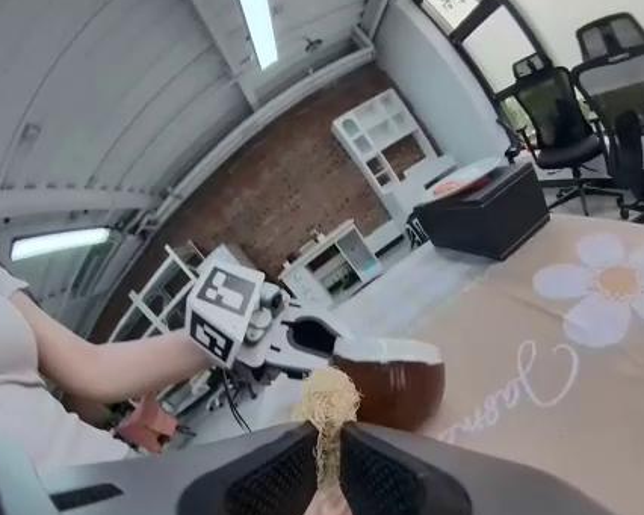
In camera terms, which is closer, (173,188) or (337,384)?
(337,384)

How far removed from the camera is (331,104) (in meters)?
3.056

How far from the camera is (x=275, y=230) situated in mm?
3309

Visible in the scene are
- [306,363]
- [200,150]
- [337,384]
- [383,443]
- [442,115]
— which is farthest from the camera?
[200,150]

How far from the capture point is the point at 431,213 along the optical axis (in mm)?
397

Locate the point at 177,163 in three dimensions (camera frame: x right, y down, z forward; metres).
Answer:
(-1.904, -1.323, 2.807)

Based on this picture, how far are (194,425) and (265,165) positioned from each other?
3779 millimetres

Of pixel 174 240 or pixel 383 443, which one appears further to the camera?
pixel 174 240

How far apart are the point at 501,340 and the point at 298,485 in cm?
21.9

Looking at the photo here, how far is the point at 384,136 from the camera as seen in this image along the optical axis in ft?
9.822

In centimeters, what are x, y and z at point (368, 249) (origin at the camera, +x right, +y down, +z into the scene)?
(60.5, -10.8, 301.2)

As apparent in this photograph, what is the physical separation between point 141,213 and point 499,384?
379.2 centimetres

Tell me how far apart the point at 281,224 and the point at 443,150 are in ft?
8.339

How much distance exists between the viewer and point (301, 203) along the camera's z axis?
10.724 ft

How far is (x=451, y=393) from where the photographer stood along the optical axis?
16.5 cm

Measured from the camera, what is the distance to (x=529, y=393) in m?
0.115

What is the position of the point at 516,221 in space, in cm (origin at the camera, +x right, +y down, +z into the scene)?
(26.9, -6.4, 26.6)

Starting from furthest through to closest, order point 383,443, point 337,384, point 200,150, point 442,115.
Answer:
1. point 200,150
2. point 442,115
3. point 337,384
4. point 383,443

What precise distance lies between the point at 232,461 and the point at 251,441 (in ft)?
0.059

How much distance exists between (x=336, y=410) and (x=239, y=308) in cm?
15.3

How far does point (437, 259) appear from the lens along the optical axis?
414 mm

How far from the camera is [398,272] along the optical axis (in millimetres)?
482

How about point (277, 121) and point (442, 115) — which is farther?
point (277, 121)
